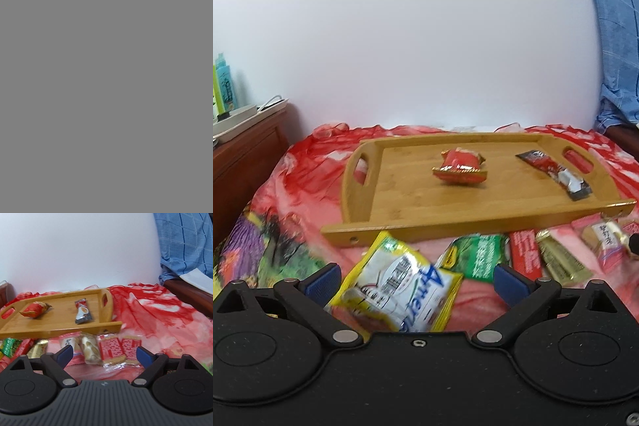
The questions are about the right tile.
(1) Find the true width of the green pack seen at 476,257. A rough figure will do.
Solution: Just about 39mm.
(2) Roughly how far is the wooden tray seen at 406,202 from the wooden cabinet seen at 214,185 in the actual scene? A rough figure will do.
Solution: Somewhere around 320mm.
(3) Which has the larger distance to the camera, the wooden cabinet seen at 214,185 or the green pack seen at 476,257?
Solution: The wooden cabinet is further away.
